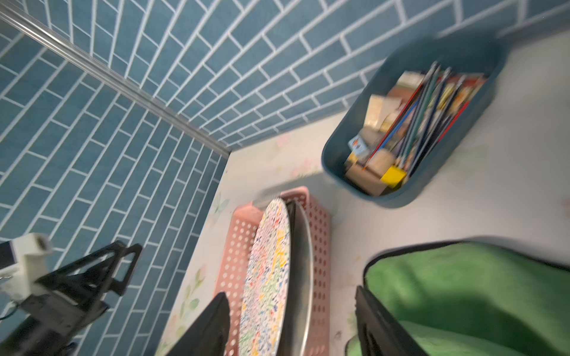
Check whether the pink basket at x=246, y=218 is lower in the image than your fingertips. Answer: no
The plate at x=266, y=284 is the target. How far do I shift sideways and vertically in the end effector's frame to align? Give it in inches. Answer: left by 1.4 inches, down by 7.0 inches
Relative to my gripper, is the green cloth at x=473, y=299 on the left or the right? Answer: right
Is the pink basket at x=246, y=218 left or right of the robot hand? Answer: left
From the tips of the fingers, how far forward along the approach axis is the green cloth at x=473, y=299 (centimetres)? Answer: 6.9 centimetres
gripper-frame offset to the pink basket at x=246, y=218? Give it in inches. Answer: left by 3.9 inches, down by 7.3 inches, forward by 12.6 inches
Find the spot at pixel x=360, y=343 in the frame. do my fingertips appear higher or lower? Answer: higher
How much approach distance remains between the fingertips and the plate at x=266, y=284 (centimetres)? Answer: 14.7 centimetres
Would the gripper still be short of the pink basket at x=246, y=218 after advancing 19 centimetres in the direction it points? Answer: yes
